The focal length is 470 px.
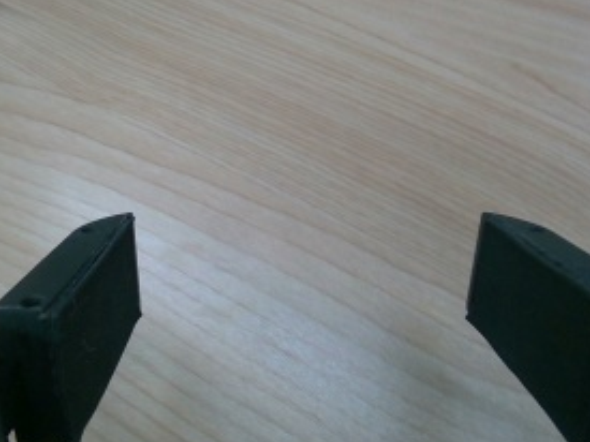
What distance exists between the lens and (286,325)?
0.426 ft

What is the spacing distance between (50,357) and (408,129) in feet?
0.446

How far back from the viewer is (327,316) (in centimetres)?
13.1

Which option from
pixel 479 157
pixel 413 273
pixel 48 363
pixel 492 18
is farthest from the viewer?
pixel 492 18

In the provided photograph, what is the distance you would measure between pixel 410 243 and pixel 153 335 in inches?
3.14

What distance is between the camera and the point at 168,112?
6.58 inches

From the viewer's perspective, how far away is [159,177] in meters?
0.153

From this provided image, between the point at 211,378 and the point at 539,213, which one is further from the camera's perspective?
the point at 539,213

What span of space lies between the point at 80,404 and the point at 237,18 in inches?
6.62

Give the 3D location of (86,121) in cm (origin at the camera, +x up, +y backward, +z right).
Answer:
(3.7, -16.5, -7.6)

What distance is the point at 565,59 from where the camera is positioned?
0.183m

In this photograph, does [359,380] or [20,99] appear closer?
[359,380]

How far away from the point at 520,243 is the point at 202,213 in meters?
0.092

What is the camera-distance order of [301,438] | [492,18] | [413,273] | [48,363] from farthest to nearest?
1. [492,18]
2. [413,273]
3. [301,438]
4. [48,363]

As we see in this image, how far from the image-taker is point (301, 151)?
15.9cm

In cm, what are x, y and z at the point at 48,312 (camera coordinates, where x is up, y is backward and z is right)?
(-1.3, -6.2, -3.4)

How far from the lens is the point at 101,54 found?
182 mm

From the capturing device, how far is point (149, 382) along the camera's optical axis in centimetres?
12.1

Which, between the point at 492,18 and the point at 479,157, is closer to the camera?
the point at 479,157

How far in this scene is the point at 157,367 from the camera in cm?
12.3

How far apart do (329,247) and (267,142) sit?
45mm

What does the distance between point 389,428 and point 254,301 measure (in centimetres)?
4.8

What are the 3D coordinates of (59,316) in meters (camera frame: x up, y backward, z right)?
(-0.013, -0.063, -0.033)
